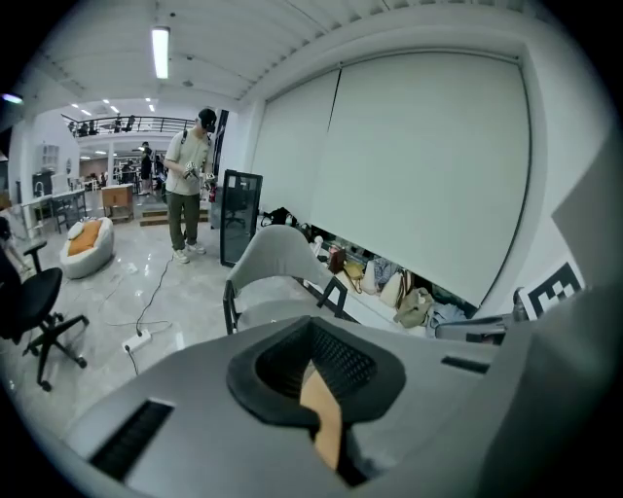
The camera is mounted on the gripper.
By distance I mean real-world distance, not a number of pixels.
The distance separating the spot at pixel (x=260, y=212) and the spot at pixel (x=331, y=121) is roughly 1.68 m.
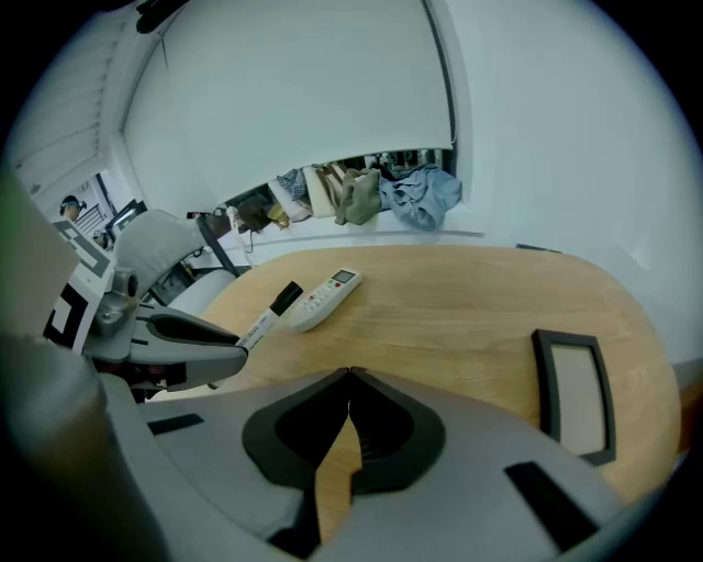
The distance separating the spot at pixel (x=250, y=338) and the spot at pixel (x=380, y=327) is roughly 0.14 m.
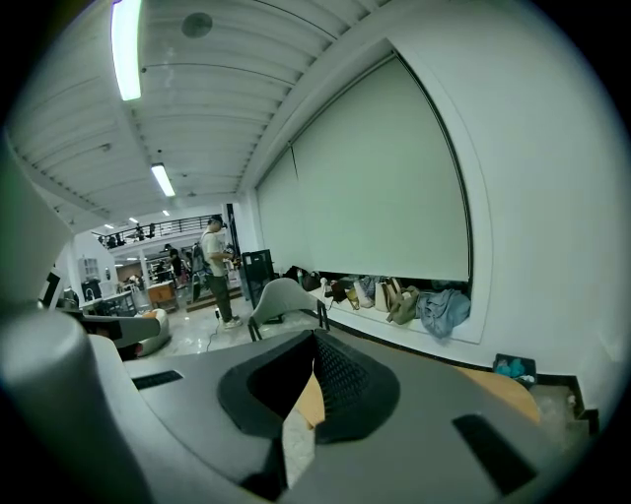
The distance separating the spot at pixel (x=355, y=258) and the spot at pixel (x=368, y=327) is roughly 0.68 m.
